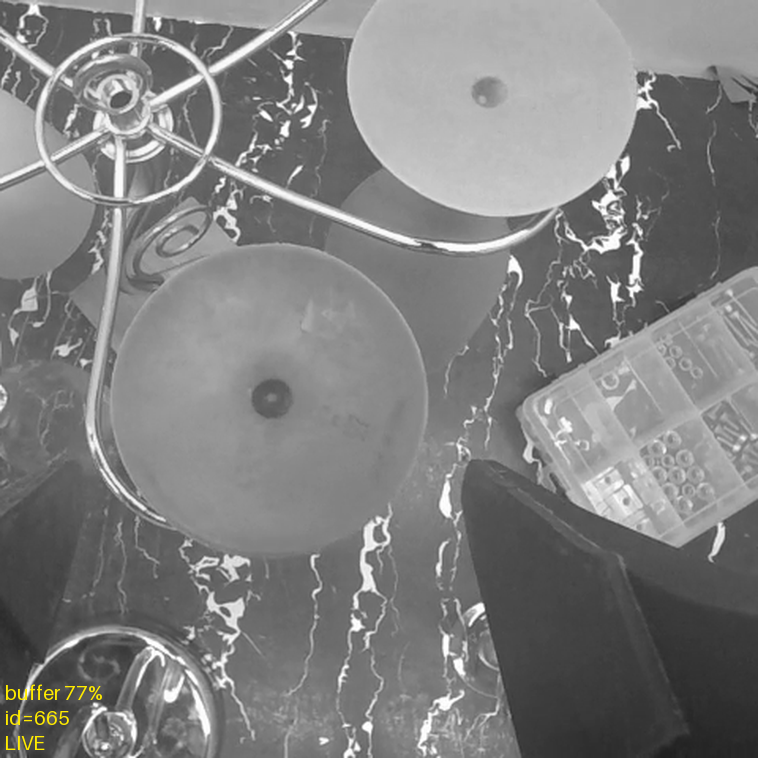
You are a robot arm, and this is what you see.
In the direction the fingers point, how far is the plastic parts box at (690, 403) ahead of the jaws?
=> 208 mm
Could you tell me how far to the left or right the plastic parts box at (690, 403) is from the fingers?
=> right 289 mm
